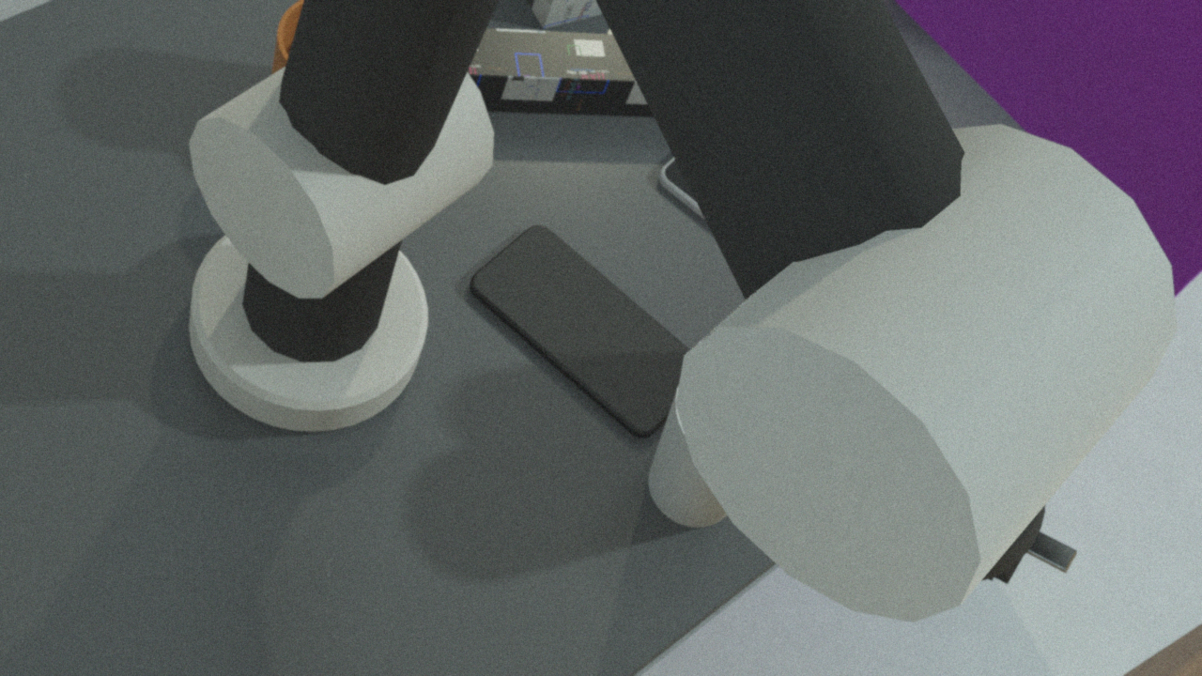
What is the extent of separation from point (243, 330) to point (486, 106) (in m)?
0.265

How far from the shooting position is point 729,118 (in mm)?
516

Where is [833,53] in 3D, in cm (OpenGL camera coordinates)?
(7.0, 8.6, -51.1)

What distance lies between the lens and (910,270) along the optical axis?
1.585ft

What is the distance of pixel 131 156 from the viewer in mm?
1083

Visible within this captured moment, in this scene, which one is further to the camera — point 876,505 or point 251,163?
point 251,163

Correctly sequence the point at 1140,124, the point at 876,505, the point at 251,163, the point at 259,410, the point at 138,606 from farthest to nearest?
the point at 1140,124 → the point at 259,410 → the point at 138,606 → the point at 251,163 → the point at 876,505

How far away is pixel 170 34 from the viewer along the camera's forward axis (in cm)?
113.9

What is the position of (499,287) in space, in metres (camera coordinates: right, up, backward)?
(-0.066, 0.033, -1.093)

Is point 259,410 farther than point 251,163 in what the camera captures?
Yes

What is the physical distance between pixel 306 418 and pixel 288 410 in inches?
0.50

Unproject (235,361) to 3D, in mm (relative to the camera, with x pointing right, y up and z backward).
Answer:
(-214, -14, -988)

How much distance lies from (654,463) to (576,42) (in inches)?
12.51

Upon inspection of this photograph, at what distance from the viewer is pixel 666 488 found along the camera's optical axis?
1.025m

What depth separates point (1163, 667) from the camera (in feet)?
4.496

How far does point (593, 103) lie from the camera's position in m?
1.184

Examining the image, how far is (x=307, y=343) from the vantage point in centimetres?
98.0

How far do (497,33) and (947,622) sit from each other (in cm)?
106.3

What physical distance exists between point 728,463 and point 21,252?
64.3cm

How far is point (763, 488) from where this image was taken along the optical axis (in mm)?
522

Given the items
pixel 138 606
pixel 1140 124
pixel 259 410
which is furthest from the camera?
pixel 1140 124

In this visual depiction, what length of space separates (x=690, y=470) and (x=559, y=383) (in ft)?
0.434
